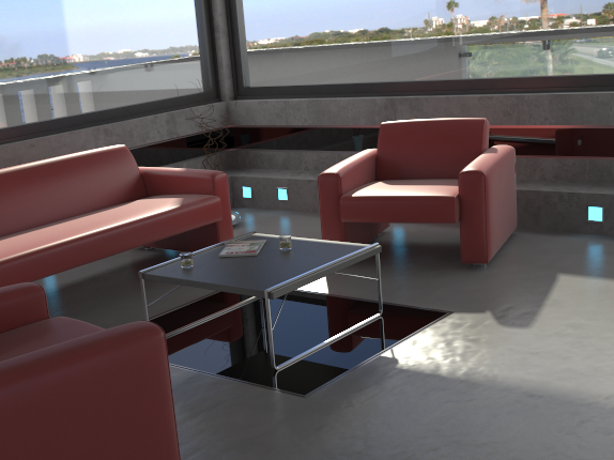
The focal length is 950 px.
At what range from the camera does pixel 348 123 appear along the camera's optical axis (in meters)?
8.62

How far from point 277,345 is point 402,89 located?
3768mm

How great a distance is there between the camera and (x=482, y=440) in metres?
3.93

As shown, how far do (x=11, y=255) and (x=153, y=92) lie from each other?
3.58m

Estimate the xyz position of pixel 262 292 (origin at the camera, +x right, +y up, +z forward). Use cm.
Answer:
(-22, -32, 478)

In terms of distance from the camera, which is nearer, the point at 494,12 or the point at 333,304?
the point at 333,304

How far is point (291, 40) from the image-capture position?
903cm

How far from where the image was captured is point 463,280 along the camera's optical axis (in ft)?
20.2

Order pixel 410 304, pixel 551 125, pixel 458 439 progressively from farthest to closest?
pixel 551 125
pixel 410 304
pixel 458 439

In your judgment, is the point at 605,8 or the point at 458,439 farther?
the point at 605,8

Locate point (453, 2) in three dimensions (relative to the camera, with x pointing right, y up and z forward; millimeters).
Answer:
(1182, 1852, 7969)

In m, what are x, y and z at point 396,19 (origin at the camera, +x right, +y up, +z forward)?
(0.76, 1.80, 8.31)

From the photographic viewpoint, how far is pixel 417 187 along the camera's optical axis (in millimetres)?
6603

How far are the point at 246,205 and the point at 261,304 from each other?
3.16 metres

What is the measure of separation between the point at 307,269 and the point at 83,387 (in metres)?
2.00

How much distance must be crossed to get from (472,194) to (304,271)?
1668 millimetres

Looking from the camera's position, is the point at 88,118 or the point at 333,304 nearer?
the point at 333,304

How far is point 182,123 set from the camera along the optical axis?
8961 millimetres

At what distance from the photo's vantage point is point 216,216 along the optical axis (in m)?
6.94

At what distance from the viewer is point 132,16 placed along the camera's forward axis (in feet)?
28.1

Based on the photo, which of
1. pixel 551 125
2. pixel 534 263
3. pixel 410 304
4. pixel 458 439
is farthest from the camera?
pixel 551 125

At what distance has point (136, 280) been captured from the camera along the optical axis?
22.2ft

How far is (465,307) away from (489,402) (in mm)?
1384
